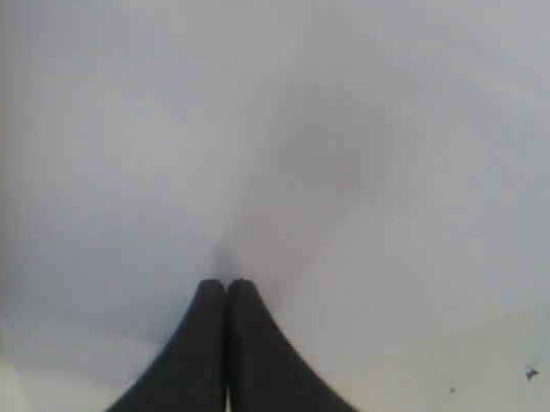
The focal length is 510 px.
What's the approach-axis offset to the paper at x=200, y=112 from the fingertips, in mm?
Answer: 19 millimetres.
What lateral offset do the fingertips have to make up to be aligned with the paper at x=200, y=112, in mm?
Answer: 6 millimetres to the left.
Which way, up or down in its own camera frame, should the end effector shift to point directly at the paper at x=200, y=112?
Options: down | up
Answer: up
